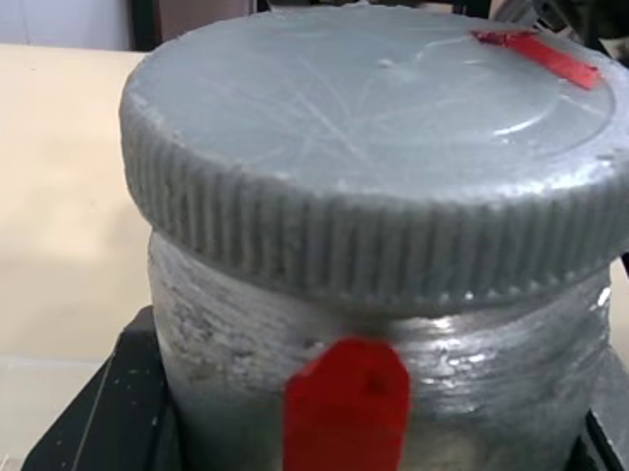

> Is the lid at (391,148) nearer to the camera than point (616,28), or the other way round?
lid at (391,148)
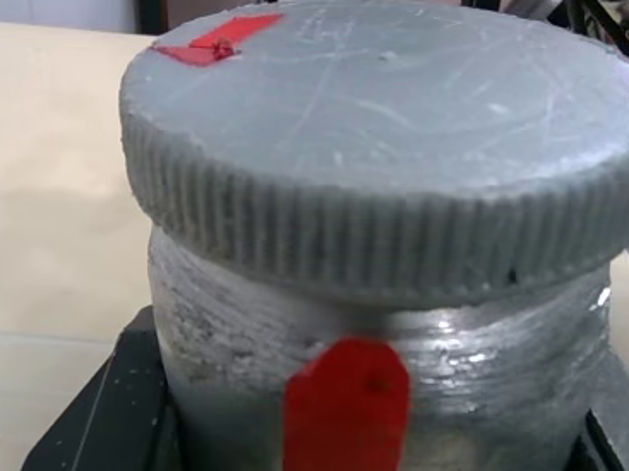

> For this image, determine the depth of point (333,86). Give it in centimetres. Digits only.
6.1
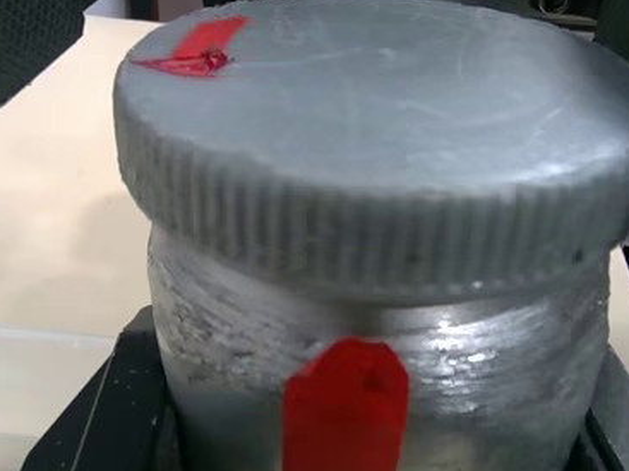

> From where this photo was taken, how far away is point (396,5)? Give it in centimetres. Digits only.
7.5
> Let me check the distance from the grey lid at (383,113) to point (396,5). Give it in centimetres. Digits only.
2.3
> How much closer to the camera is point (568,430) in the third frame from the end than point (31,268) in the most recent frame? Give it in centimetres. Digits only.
28.6
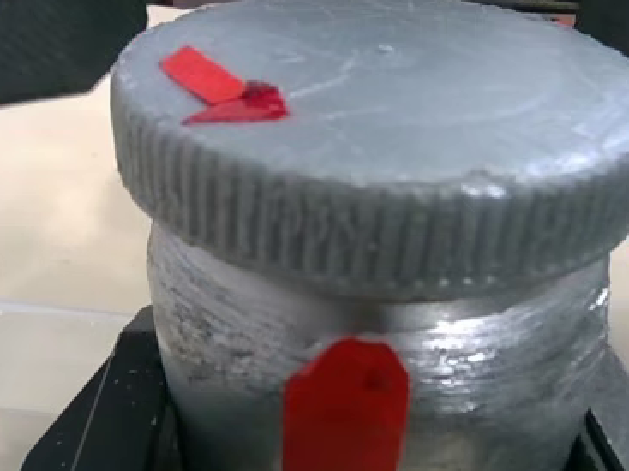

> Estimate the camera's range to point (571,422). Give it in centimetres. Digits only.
6.3
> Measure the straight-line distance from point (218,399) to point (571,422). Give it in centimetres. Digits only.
3.3
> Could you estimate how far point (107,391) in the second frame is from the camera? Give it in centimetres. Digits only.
6.8
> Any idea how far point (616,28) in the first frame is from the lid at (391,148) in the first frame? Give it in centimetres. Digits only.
26.0
